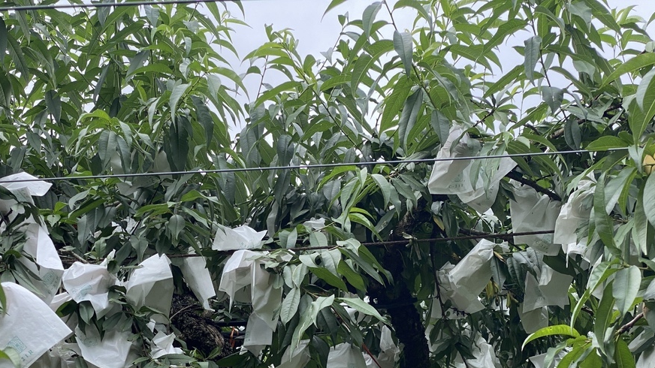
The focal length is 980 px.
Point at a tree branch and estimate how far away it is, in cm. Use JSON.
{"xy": [533, 185], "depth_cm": 282.2}
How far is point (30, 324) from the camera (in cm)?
226.9
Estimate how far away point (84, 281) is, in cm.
259.3
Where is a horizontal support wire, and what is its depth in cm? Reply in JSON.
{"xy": [407, 242], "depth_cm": 281.8}
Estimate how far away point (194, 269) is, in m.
2.752
